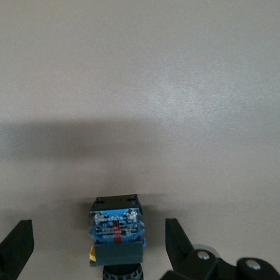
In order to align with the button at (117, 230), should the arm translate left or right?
Looks like right.
